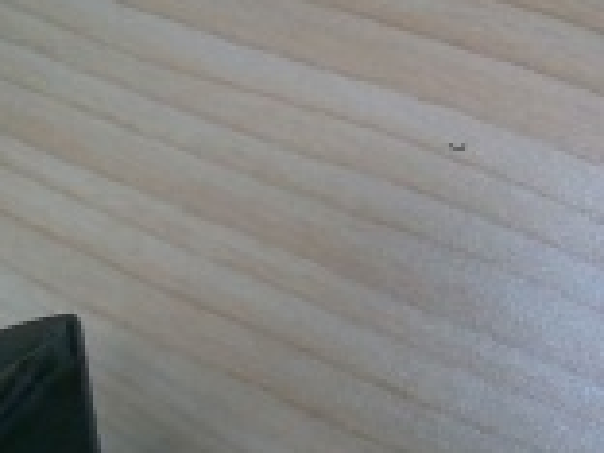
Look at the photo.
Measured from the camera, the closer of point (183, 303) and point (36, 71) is point (183, 303).
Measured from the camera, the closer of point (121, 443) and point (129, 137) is point (121, 443).
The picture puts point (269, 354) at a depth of 11 cm.
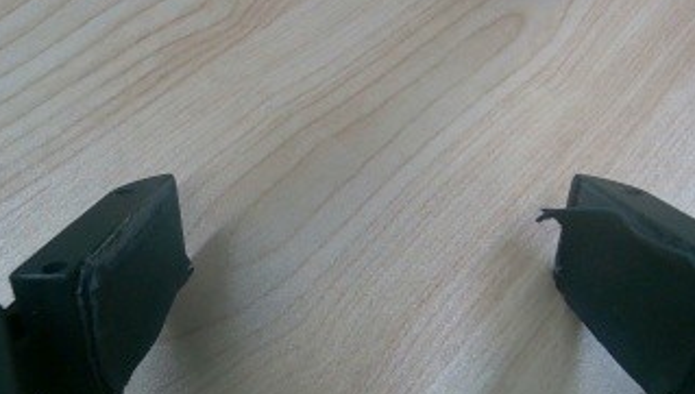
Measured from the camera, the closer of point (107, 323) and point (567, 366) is point (107, 323).
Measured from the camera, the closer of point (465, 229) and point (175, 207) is point (175, 207).
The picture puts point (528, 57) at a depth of 13 cm.
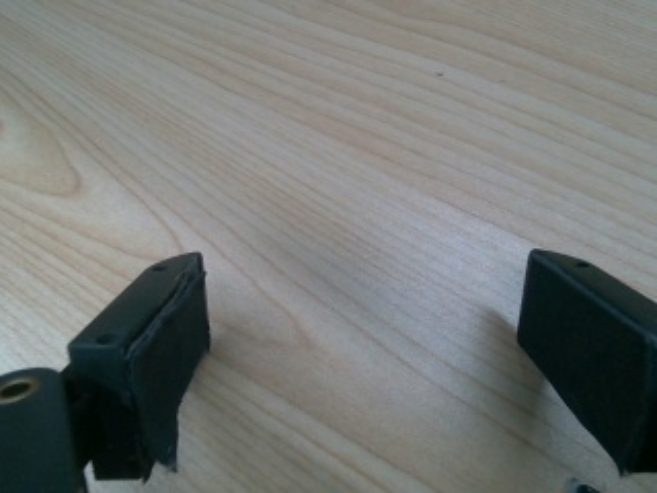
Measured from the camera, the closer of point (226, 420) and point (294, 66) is point (226, 420).
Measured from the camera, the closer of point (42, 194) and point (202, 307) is point (202, 307).
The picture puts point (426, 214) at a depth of 12 cm.
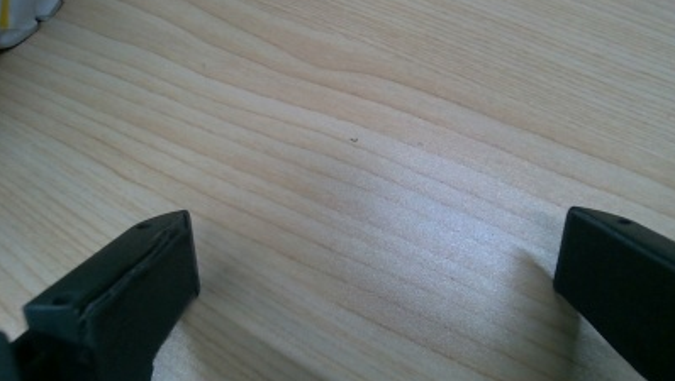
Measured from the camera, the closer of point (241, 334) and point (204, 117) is point (241, 334).
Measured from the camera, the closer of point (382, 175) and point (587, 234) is point (587, 234).
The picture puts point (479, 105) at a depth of 12 cm.
